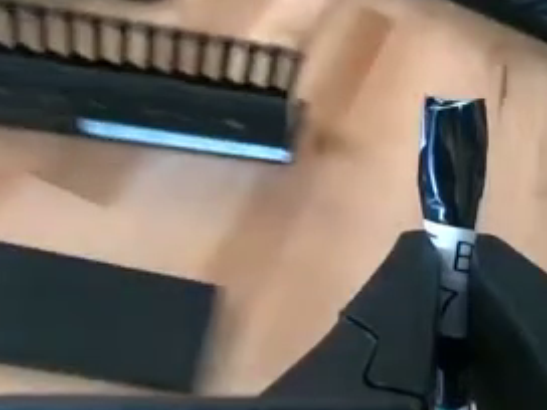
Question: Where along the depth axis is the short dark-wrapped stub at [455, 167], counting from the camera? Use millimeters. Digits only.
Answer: 97

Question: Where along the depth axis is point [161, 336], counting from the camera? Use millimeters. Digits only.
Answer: 294

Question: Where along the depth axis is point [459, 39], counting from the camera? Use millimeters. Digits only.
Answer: 490

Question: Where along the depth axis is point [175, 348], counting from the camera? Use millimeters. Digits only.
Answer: 292

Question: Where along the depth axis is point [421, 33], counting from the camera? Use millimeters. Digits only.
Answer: 486

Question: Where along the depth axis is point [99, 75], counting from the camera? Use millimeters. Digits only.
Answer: 333

